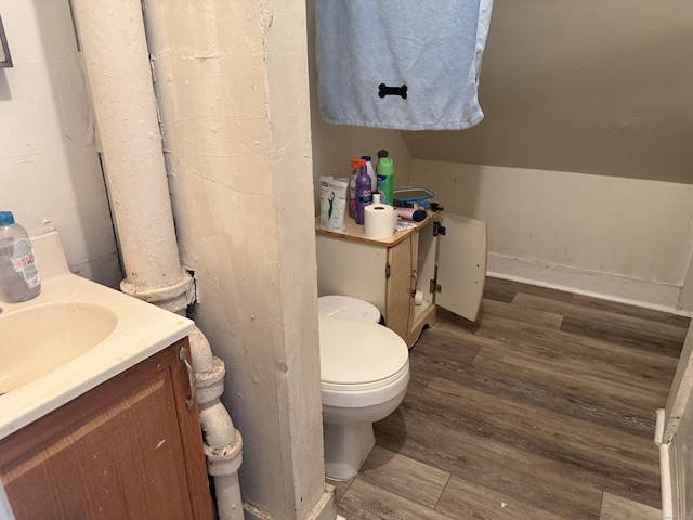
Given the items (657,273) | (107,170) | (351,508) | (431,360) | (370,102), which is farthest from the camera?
(657,273)

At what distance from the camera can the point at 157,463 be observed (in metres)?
0.91

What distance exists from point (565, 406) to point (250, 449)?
1.27 m

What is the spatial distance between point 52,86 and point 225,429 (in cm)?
82

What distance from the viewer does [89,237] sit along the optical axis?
1.14 meters

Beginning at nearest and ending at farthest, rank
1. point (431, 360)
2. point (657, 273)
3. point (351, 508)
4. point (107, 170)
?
point (107, 170), point (351, 508), point (431, 360), point (657, 273)

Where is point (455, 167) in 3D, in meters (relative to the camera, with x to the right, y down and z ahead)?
(0.66, -0.56, 2.95)

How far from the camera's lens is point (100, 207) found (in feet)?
3.75

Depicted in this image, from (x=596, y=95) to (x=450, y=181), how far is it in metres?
0.97

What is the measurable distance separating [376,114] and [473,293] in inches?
38.3

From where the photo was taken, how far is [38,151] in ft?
3.32

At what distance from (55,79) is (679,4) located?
195cm

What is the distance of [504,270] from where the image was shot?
300 cm

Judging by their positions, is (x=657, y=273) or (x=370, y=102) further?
(x=657, y=273)

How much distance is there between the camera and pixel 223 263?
3.46 ft

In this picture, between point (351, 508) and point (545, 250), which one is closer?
point (351, 508)

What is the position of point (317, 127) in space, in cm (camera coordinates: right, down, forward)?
(-12, -57, 211)

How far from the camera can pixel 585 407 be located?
1.88 meters

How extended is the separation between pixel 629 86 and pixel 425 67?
1.01 m

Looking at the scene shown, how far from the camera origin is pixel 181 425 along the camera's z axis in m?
0.95

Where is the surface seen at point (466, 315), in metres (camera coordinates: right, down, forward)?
(0.58, 0.27, 2.36)

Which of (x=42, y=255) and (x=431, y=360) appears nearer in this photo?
(x=42, y=255)

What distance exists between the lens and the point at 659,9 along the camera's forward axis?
1727 mm
